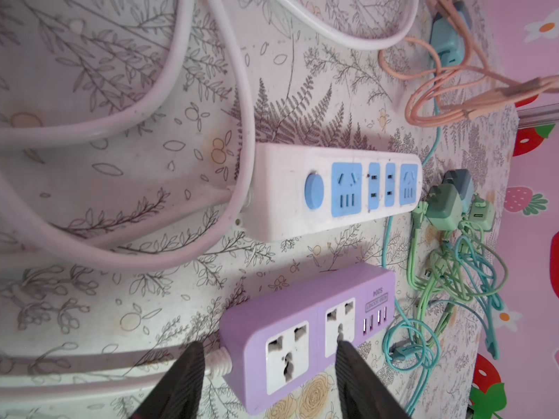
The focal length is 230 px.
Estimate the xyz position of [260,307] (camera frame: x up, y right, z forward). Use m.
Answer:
(-0.059, -0.012, 0.148)

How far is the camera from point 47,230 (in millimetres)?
77

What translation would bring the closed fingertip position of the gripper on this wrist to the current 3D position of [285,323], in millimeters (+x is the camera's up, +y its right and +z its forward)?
(-8, 8, 45)

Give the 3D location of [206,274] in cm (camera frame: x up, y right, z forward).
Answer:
(-3.6, -4.4, 13.6)

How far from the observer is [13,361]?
8.7 cm

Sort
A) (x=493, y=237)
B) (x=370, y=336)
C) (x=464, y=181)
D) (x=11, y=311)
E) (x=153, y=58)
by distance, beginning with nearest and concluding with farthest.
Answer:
1. (x=11, y=311)
2. (x=153, y=58)
3. (x=370, y=336)
4. (x=464, y=181)
5. (x=493, y=237)

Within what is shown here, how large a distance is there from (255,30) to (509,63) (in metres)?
0.654

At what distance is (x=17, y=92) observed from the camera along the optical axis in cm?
8.6

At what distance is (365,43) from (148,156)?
0.598 ft

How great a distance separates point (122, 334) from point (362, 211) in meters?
0.167

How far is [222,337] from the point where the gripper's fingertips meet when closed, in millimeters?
59

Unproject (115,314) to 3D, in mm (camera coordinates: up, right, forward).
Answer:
(-48, -80, 108)

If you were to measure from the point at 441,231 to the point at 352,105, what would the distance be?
0.266m

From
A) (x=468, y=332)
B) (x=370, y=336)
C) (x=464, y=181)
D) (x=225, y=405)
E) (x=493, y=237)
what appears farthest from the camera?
(x=493, y=237)

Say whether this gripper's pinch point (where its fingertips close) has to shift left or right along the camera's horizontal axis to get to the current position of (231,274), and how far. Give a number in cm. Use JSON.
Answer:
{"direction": "left", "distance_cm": 2.7}

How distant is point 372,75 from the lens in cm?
22.4

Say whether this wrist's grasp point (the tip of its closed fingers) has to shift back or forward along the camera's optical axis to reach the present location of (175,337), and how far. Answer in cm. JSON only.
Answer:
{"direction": "forward", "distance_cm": 3.5}

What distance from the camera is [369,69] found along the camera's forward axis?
0.220 metres

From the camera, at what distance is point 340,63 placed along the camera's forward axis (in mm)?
195

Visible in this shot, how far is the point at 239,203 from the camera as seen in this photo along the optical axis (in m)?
0.120

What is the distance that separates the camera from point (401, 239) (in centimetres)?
28.7

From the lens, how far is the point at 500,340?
1.947 ft

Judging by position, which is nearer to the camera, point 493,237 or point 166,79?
point 166,79

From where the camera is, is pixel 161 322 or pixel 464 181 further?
pixel 464 181

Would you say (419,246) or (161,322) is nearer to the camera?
(161,322)

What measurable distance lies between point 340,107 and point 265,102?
0.252 ft
